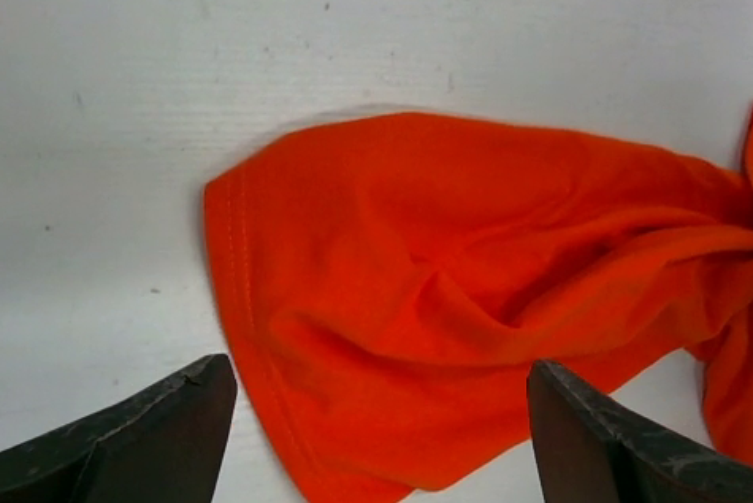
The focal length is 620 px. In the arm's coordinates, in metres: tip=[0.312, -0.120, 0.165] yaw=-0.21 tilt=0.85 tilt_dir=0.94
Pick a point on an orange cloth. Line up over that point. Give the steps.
Orange cloth: at (403, 257)
Going straight down, the gripper lands at: (261, 304)
Gap right in the picture ≈ 0.061 m
Gap up in the picture ≈ 0.019 m
Picture right, in the arm's axes = (cos(yaw), sin(yaw)) = (cos(-0.21), sin(-0.21)) = (0.978, -0.208)
Picture up, in the arm's axes = (-sin(yaw), cos(yaw)) = (0.208, 0.978)
Move = gap right × picture right + gap up × picture up = 0.061 × (0.978, -0.208) + 0.019 × (0.208, 0.978) = (0.064, 0.006) m
Target = tip + move = (0.312, -0.120) + (0.064, 0.006) = (0.376, -0.114) m
Distance to move = √(0.064² + 0.006²) = 0.064 m
Lined up to begin with (within 0.02 m)? 0.064 ≥ 0.02, so no
